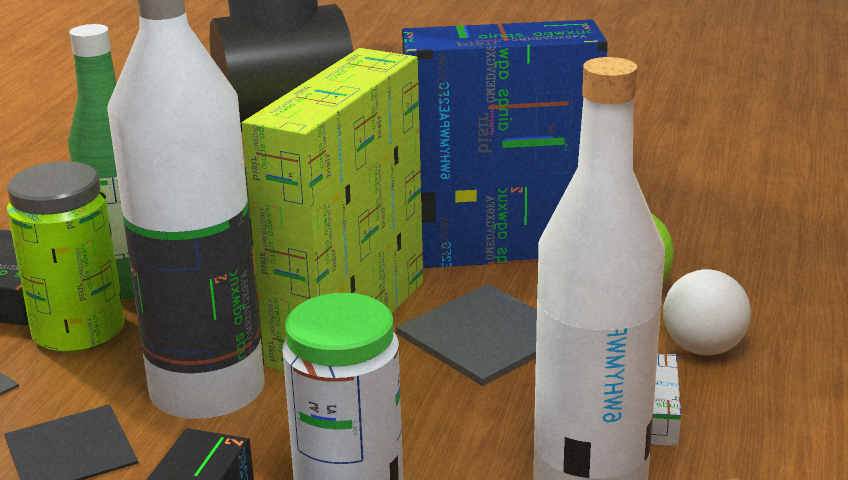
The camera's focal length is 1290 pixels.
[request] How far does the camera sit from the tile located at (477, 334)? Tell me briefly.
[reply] About 103.0 cm from the camera.
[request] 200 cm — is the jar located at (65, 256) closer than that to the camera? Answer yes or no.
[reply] Yes.
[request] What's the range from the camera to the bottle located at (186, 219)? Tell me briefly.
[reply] It's 87.2 cm away.
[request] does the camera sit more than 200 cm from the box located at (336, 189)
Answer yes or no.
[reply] No.
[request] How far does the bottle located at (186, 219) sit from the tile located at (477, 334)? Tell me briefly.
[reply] Just about 27.3 cm.
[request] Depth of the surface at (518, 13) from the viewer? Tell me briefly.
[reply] 178.1 cm from the camera.
